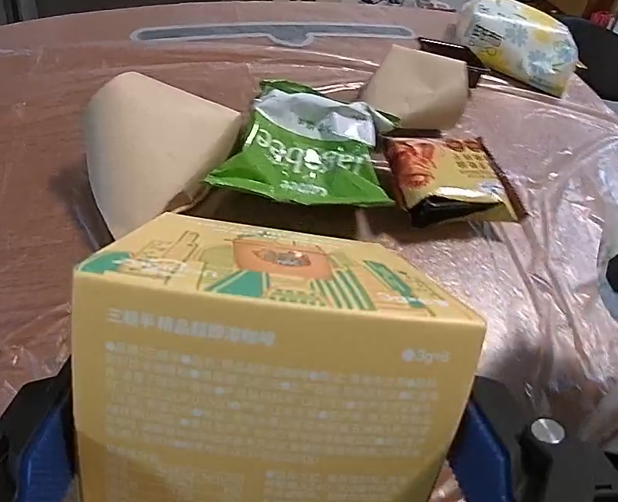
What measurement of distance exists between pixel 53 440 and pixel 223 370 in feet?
0.118

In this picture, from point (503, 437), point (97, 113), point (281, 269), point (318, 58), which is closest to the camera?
point (503, 437)

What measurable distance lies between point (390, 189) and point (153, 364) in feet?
0.710

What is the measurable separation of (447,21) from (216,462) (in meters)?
0.512

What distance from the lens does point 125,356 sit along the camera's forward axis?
0.245 ft

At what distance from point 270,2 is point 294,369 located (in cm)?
42.3

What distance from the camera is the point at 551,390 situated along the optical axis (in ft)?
0.680

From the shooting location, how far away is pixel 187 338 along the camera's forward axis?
75 millimetres

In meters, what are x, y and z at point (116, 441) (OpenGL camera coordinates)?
(-0.034, -0.036, -0.076)

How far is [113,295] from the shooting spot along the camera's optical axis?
2.88 inches

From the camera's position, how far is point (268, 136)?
9.62 inches

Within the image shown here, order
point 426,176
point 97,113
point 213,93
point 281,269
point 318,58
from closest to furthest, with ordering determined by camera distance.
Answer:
point 281,269, point 97,113, point 426,176, point 213,93, point 318,58

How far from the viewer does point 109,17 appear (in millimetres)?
351

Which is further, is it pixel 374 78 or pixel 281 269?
pixel 374 78

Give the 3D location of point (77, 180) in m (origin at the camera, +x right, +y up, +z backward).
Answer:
(-0.127, 0.038, -0.235)

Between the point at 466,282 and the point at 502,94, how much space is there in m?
0.229

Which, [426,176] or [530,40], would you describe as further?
[530,40]

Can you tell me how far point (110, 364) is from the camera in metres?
0.074

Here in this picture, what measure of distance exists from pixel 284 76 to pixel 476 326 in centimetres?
29.0

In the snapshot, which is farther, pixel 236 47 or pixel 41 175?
pixel 236 47

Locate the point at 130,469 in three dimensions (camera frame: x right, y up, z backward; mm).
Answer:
(-32, -42, -77)

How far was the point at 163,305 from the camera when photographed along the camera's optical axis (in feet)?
0.243

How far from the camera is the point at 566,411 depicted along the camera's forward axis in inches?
7.91
